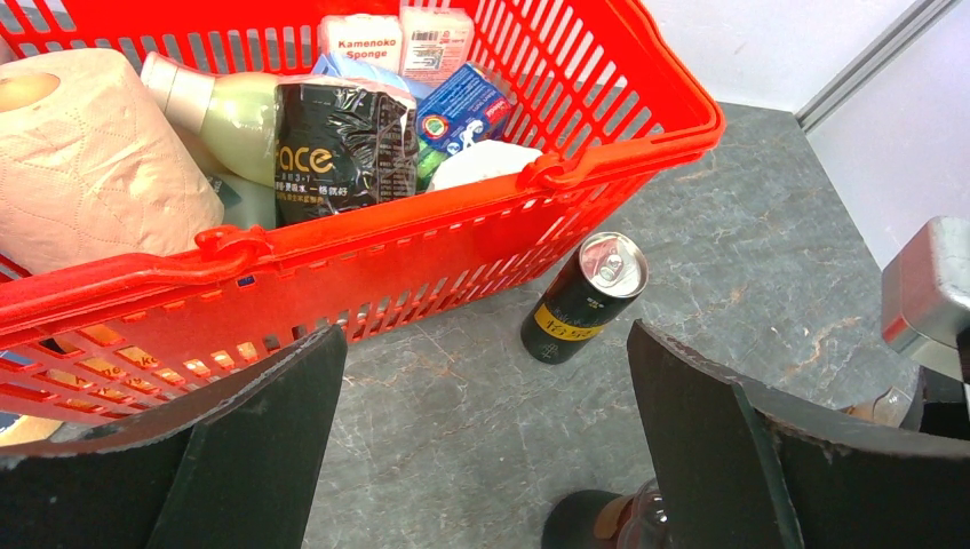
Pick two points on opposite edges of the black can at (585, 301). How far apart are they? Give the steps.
Actual span ≈ 5.2 cm
Endpoints: (558, 275), (607, 323)
Apparent span = √((607 − 558)² + (323 − 275)²) = 69 px
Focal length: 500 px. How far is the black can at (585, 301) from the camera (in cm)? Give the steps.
Distance = focal length × actual span ÷ apparent span = 500 × 5.2 ÷ 69 = 37.7 cm
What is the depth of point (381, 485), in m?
0.379
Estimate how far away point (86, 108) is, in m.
0.238
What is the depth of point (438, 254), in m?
0.306
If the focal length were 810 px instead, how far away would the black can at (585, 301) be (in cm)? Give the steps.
Distance = focal length × actual span ÷ apparent span = 810 × 5.2 ÷ 69 = 61.0 cm
